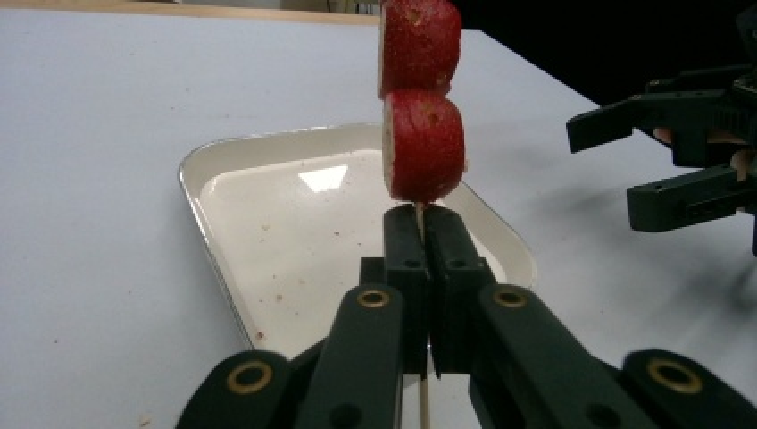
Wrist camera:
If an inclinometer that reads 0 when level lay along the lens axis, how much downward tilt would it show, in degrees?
~41 degrees
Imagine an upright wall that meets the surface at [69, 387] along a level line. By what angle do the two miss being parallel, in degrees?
~90 degrees
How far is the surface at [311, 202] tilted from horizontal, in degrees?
~0 degrees
